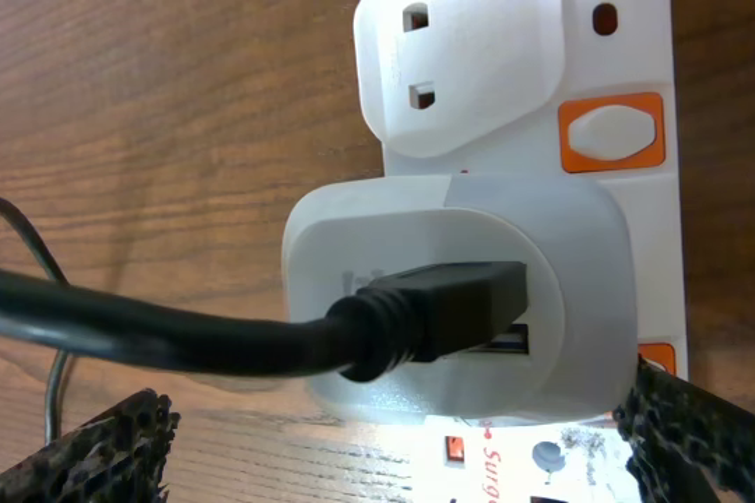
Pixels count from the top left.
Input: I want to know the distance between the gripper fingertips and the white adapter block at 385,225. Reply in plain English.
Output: The white adapter block at 385,225 is located 42 mm from the end effector's fingertips.
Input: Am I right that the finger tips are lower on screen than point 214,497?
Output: No.
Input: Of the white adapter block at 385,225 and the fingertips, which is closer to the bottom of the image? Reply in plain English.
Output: The fingertips are nearer the bottom of the image than the white adapter block at 385,225.
